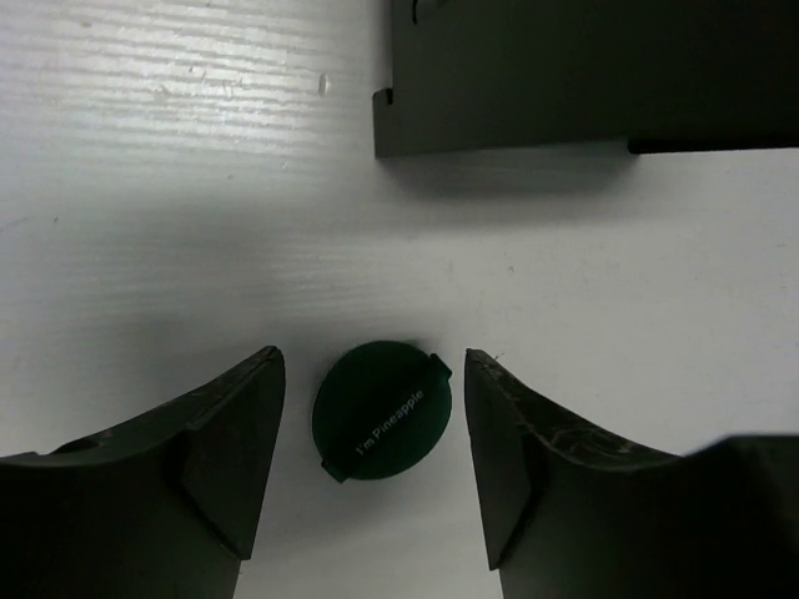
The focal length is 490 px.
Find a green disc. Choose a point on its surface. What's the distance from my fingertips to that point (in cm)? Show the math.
Where the fingertips would meet: pixel (372, 359), depth ~ 14.9 cm
Green disc: pixel (383, 399), depth ~ 16.8 cm
Forward = object depth - fingertip depth = 16.8 - 14.9 = 1.9 cm
Right of the fingertips ~ 0.3 cm
Down from the fingertips ~ 1.6 cm
Straight-line distance = sqrt(forward**2 + right**2 + down**2) = sqrt(1.9**2 + 0.3**2 + 1.6**2) = 2.5 cm
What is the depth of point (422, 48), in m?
0.113
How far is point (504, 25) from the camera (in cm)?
8.1
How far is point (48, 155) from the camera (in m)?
0.128
